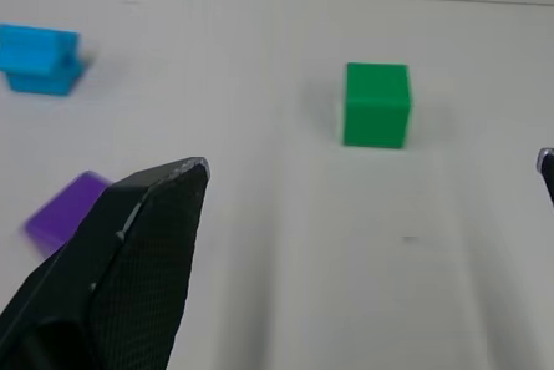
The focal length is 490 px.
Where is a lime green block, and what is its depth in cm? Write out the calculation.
Pixel: (379, 87)
Edge pixels: (375, 146), (379, 64)
Size in the image = sqrt((379 - 375)^2 + (146 - 64)^2) = 82 px
Real size ≈ 3.7 cm
Depth = focal length * real size / size in the image = 490 * 3.7 / 82 = 22.1 cm
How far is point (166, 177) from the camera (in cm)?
8.1
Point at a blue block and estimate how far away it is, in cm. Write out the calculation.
Pixel: (37, 59)
Edge pixels: (34, 93), (40, 28)
Size in the image = sqrt((40 - 34)^2 + (93 - 28)^2) = 65 px
Real size ≈ 3.2 cm
Depth = focal length * real size / size in the image = 490 * 3.2 / 65 = 24.1 cm
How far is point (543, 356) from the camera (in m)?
0.15
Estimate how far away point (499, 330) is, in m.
0.16
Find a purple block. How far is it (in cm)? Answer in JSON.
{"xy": [51, 227], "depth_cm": 15.4}
